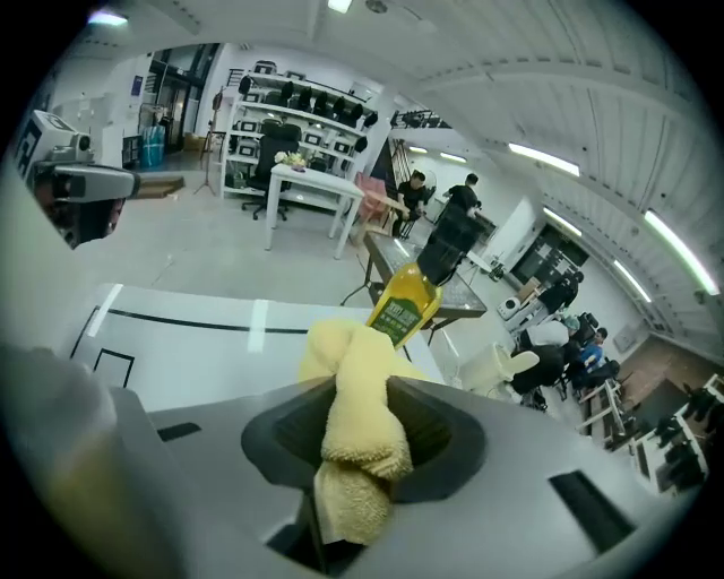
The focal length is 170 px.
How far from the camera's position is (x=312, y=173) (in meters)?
1.454

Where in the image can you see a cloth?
[358, 420]

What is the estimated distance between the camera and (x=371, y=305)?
5.280ft

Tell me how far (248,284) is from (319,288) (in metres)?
0.606

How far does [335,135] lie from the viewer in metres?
2.045

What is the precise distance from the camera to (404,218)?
102.69 inches

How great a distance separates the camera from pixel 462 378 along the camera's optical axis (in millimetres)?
1269

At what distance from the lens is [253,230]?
1749 mm

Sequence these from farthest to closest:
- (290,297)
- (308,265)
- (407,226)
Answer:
(407,226) → (308,265) → (290,297)

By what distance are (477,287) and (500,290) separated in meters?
1.384

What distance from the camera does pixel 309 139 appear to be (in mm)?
1978

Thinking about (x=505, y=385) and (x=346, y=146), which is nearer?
(x=505, y=385)

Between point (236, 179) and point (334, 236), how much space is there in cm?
179.6

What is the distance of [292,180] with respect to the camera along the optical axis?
1227 millimetres

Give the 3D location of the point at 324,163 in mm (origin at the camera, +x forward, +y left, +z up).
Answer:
(2280, 658, 2019)

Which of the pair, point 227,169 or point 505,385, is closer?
point 505,385

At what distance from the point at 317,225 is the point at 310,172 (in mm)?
988

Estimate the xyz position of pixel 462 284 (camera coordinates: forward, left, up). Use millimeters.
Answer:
(989, -602, 45)
